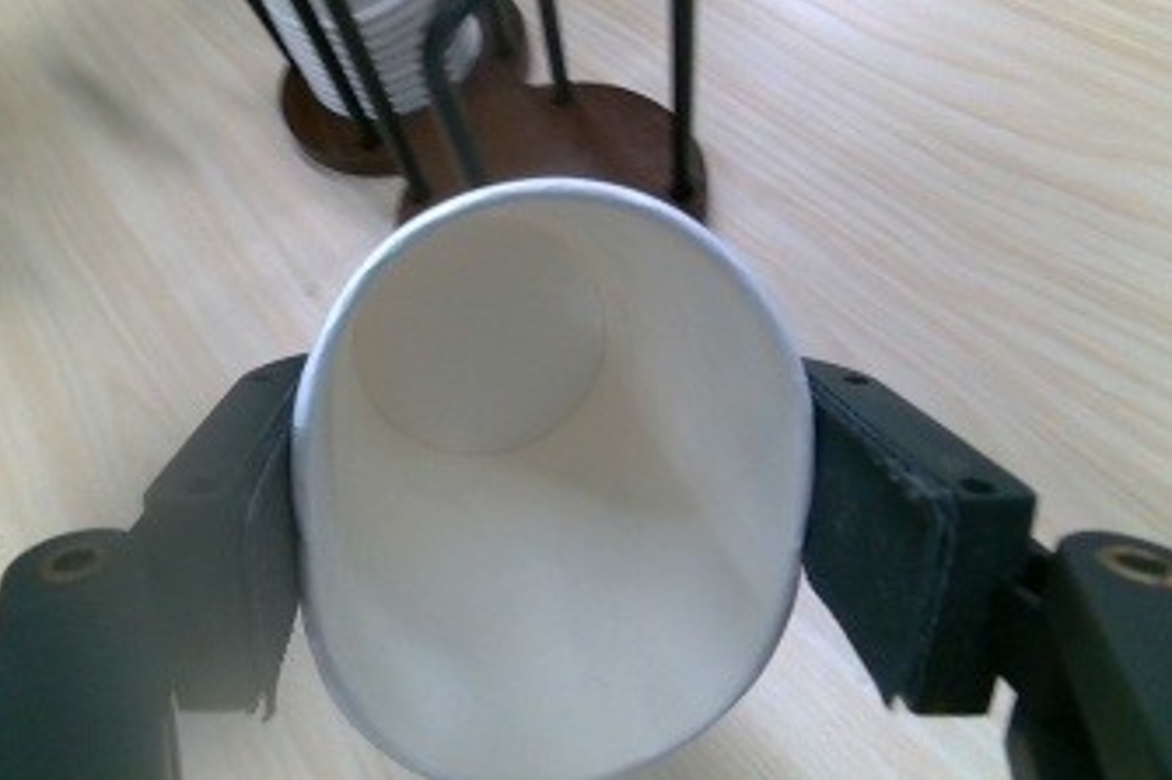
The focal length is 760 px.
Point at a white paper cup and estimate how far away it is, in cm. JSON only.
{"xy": [551, 421], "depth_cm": 15.9}
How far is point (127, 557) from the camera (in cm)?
6.5
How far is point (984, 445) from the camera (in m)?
0.20
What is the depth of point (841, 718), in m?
0.18
